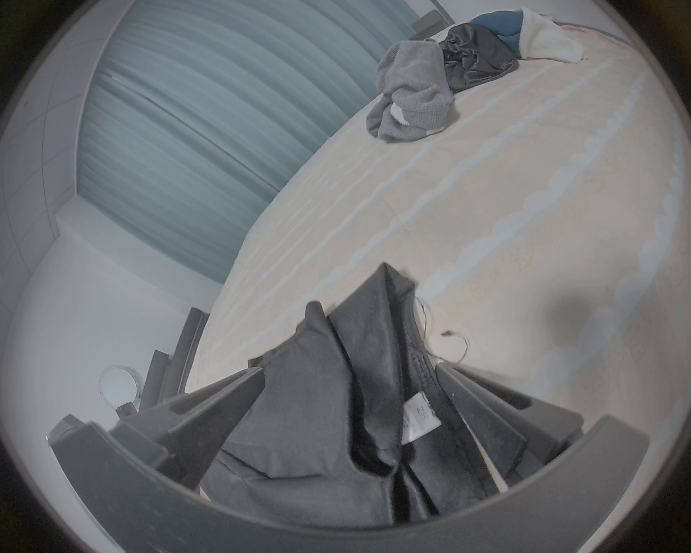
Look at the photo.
<question>Checking: how far is the spot at (330, 436) from my camera right now (inches)? Number only.</question>
<answer>4.2</answer>
<question>Could you estimate how far the spot at (258, 250) is from the camera (inches)? Number only.</question>
<answer>24.2</answer>
<question>Say how far the spot at (330, 436) is from the spot at (369, 260). (Unit: inches) Number only.</question>
<answer>5.9</answer>
